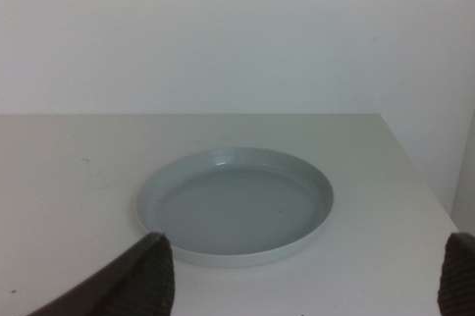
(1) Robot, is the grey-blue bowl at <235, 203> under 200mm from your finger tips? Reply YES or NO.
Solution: NO
